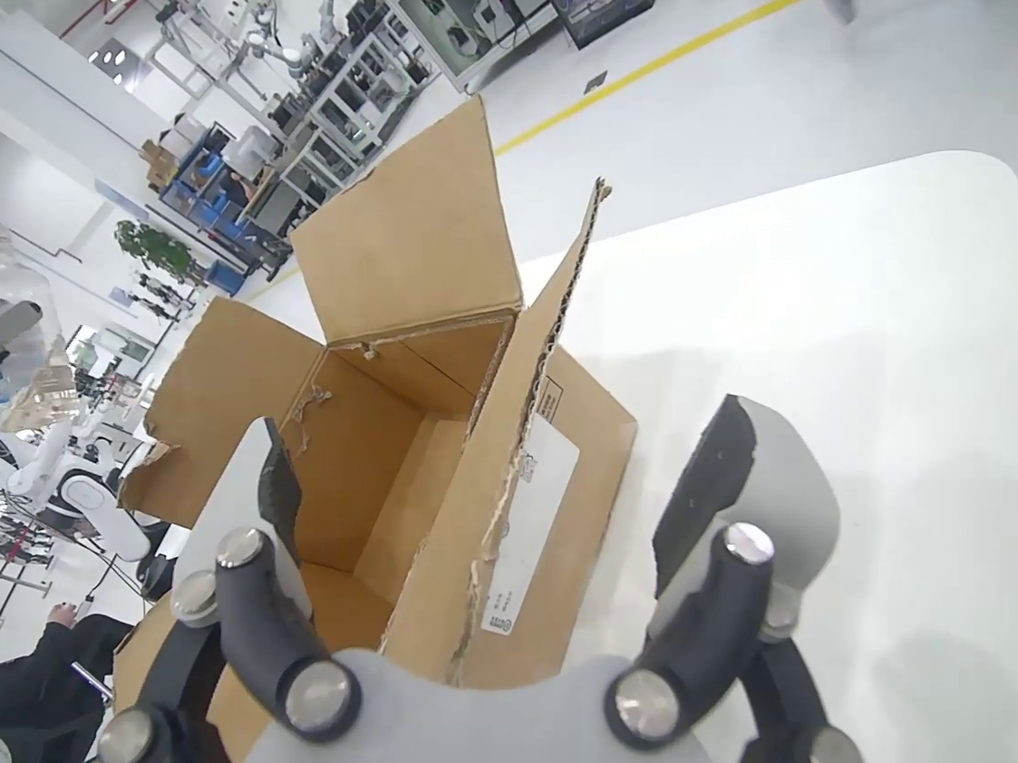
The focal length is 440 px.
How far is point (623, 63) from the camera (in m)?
1.97
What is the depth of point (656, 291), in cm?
40.7
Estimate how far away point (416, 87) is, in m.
4.88
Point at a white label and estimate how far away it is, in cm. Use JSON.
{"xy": [547, 454], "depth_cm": 27.5}
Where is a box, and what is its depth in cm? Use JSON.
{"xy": [406, 450], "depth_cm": 56.0}
